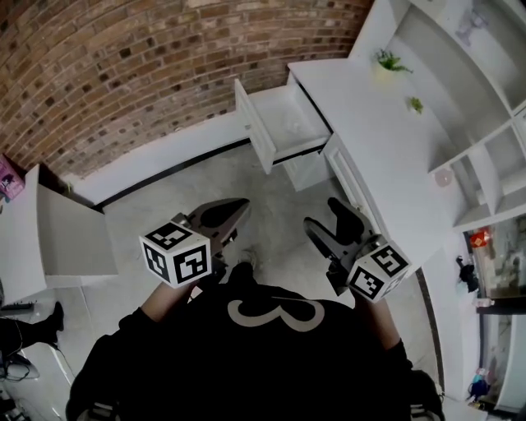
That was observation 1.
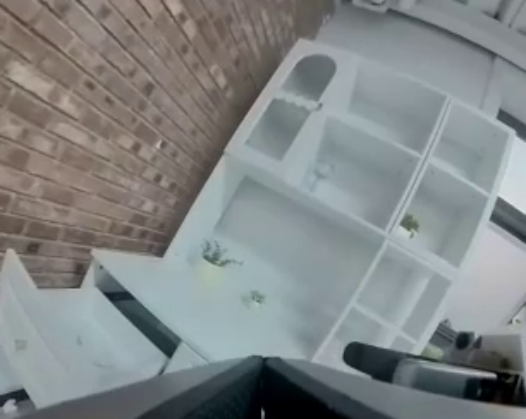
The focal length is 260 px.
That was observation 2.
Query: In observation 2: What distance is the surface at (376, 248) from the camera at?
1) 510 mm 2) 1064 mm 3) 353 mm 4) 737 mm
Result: 2
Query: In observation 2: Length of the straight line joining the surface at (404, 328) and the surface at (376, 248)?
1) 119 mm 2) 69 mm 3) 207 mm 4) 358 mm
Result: 4
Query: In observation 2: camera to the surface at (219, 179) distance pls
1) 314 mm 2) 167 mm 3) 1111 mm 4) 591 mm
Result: 3
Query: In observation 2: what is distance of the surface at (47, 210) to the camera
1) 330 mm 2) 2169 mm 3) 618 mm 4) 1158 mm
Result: 3
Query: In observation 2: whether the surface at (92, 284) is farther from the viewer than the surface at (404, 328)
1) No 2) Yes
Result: 1
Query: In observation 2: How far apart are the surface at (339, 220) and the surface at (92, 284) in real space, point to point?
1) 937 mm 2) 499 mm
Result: 1
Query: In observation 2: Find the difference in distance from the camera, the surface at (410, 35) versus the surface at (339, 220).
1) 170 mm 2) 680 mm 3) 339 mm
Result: 3
